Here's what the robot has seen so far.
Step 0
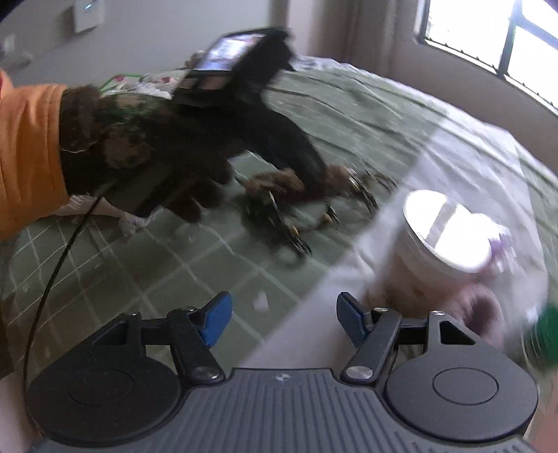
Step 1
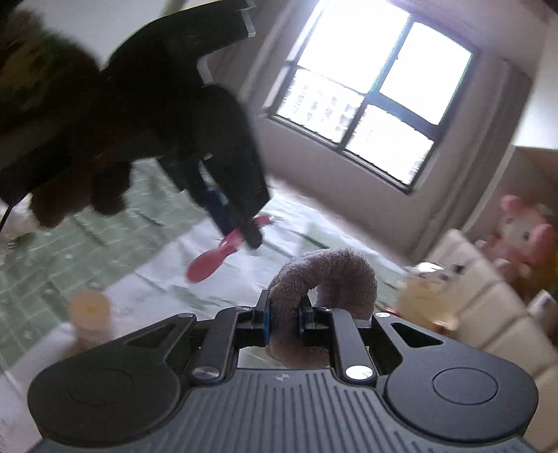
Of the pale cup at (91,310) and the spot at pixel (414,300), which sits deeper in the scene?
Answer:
the spot at pixel (414,300)
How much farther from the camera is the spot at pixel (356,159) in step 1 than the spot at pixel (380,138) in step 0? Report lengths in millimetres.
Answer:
1486 mm
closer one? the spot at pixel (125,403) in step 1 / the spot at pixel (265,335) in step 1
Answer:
the spot at pixel (125,403) in step 1
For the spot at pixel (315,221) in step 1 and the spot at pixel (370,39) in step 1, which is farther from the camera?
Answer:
the spot at pixel (370,39) in step 1
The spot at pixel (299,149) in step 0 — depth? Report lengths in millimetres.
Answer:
206 mm
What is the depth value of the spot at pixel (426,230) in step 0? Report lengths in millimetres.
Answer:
157 mm
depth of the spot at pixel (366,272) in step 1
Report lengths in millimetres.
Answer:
120 mm
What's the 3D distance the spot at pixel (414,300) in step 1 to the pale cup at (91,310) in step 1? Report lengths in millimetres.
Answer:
710 mm
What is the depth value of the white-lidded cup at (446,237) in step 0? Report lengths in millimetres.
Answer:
153 mm
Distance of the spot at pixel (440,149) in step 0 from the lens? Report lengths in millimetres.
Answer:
476 mm
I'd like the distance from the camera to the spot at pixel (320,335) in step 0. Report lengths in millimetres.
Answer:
199 mm
